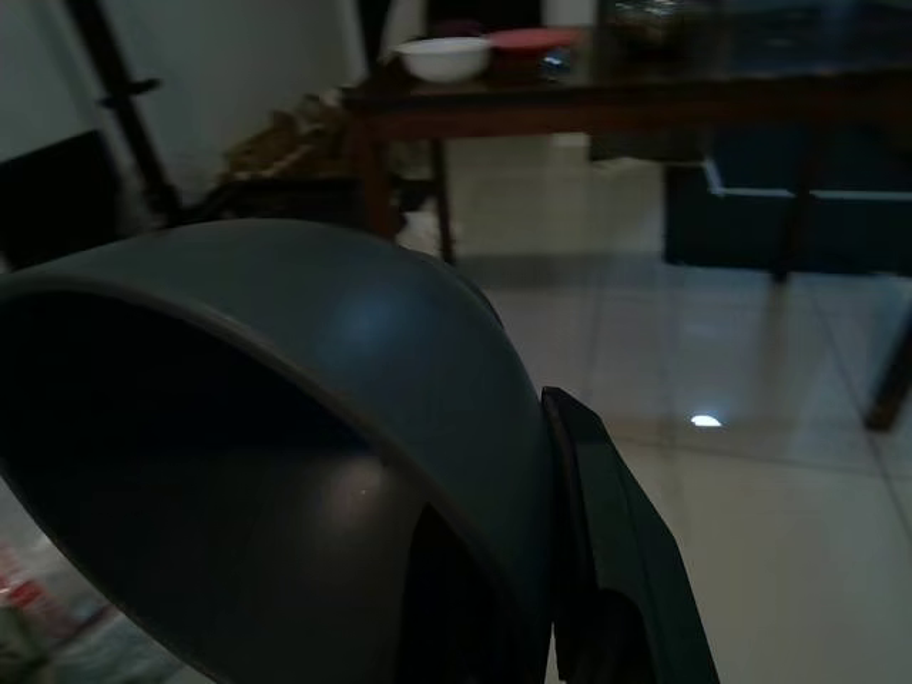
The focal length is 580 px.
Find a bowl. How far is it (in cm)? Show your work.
Pixel: (438, 60)
Opposite edges: (402, 59), (489, 59)
Apparent span = 489 - 402 = 87 px
True span ≈ 13.5 cm
Depth = focal length * true span / apparent span = 580 * 13.5 / 87 = 90.0 cm
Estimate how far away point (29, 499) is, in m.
0.091
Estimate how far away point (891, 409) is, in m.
1.064
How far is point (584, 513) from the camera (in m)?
0.069
